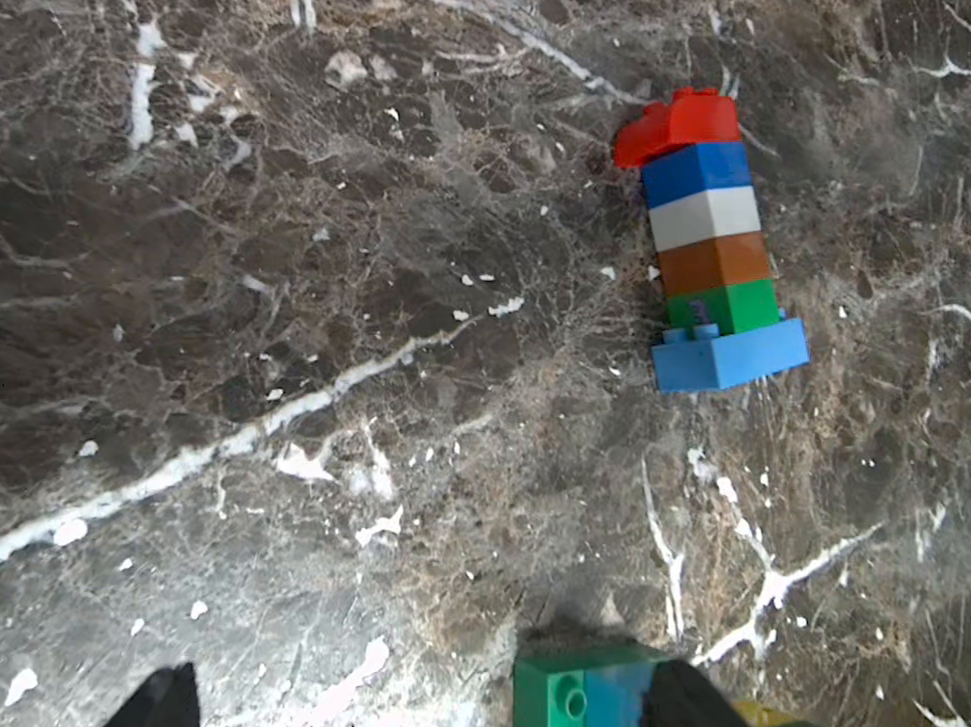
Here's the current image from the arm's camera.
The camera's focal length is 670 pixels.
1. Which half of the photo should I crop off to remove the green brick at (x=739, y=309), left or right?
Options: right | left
right
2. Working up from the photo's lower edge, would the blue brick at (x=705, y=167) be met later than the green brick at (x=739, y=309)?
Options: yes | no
yes
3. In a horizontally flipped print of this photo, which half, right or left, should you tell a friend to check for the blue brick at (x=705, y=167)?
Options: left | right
left
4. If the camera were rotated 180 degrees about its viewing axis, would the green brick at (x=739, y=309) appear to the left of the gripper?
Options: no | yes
yes
